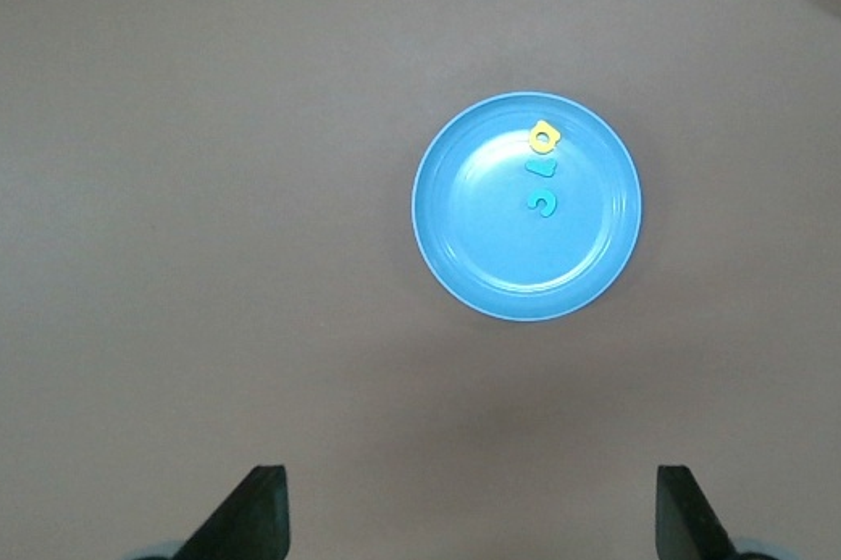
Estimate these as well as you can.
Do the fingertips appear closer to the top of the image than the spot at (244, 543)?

yes

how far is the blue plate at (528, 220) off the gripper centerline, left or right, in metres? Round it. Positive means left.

-0.02

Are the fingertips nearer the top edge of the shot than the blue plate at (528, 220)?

no

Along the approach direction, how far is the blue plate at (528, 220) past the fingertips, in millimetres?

399

